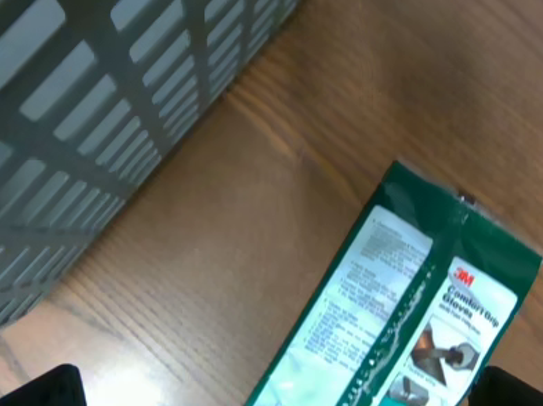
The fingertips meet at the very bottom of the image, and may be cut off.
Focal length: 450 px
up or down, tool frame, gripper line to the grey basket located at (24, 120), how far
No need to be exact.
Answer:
up: 2 inches
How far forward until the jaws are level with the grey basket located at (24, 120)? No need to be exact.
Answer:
around 2 inches
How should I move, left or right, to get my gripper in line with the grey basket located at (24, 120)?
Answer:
left
